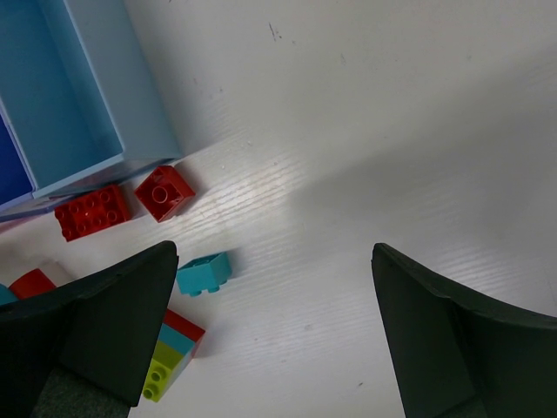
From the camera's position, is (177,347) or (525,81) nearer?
(525,81)

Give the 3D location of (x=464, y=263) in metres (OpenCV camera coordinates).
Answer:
(0.128, 0.041, 0.244)

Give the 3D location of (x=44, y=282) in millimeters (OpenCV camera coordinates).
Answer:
(-209, 66, 292)

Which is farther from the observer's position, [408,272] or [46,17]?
[46,17]

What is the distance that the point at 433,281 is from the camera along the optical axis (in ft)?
0.319

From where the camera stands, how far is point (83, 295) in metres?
0.086

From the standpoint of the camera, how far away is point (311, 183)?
0.844 feet

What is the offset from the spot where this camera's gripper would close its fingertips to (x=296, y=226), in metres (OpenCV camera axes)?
(0.014, -0.003, 0.115)

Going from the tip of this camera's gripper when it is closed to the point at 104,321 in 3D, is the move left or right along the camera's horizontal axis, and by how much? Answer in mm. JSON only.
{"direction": "left", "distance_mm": 43}

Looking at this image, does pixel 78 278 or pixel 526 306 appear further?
pixel 78 278

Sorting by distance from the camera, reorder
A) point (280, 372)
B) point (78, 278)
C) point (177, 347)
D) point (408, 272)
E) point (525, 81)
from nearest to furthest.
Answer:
1. point (408, 272)
2. point (525, 81)
3. point (177, 347)
4. point (280, 372)
5. point (78, 278)

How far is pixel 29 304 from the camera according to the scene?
0.264ft

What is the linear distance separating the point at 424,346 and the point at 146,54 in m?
0.279

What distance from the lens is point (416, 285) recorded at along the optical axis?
0.097 m

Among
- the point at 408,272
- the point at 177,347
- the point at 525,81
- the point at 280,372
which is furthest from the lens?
the point at 280,372

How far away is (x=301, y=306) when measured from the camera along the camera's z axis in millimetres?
273

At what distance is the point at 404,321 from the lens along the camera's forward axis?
108mm

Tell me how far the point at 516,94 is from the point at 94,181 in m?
0.292

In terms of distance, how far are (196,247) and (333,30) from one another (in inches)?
7.75

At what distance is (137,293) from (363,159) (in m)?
0.183

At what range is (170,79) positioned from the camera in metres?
0.267

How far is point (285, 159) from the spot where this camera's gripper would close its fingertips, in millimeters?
122

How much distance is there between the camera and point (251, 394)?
0.294m

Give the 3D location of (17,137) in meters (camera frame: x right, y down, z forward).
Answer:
(-0.175, -0.045, 0.220)

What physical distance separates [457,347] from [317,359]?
0.224 m

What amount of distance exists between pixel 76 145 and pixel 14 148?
8.0 cm

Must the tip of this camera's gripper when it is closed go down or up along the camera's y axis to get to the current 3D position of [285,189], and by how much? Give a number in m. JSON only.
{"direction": "up", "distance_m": 0.032}
